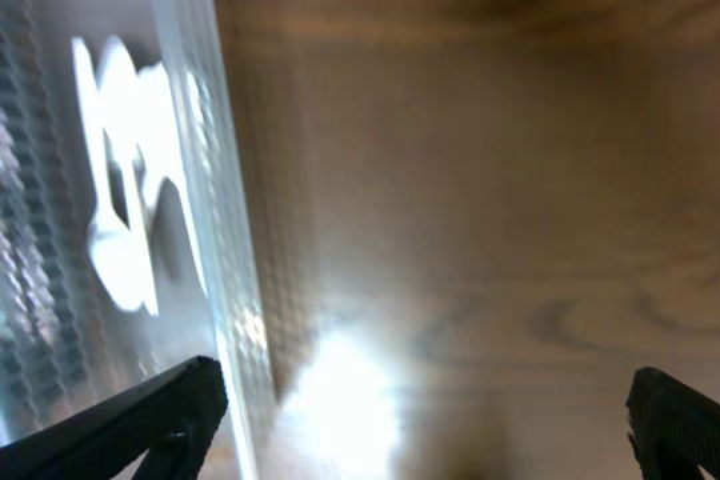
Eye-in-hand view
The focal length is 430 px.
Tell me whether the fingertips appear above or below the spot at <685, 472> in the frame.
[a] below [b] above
[b] above
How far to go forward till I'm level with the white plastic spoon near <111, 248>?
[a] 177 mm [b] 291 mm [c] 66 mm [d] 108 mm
[a] 177 mm
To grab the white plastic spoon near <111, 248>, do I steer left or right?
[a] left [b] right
[a] left
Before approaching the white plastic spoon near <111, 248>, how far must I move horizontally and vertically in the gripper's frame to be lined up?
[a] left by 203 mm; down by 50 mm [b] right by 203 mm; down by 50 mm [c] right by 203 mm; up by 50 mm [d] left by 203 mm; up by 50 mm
[a] left by 203 mm; down by 50 mm
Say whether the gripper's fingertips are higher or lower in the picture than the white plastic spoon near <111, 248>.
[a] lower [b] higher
[a] lower
